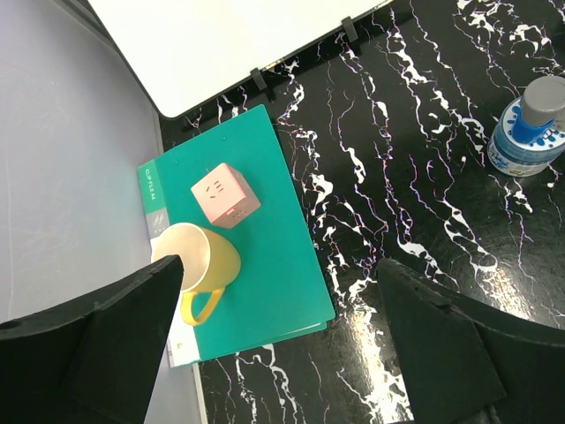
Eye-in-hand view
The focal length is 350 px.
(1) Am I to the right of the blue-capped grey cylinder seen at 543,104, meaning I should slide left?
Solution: no
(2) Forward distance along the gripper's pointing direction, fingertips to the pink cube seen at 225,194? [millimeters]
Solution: ~224 mm
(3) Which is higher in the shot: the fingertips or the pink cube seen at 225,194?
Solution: the pink cube seen at 225,194
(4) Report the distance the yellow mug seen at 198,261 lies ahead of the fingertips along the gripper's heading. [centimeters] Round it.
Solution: ~15 cm
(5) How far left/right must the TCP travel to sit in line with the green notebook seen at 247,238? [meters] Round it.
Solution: left 0.05 m
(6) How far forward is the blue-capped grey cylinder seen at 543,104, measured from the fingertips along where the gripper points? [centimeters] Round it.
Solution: ~16 cm
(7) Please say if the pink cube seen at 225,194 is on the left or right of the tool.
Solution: left
